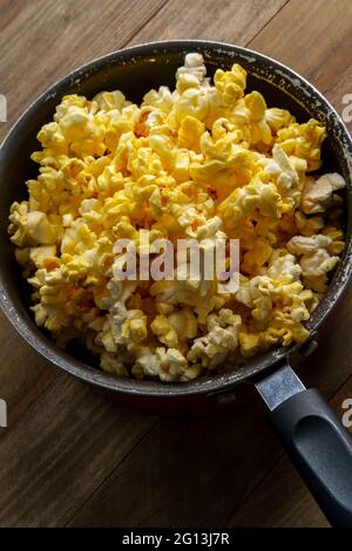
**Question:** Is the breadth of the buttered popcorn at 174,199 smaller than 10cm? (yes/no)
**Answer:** No

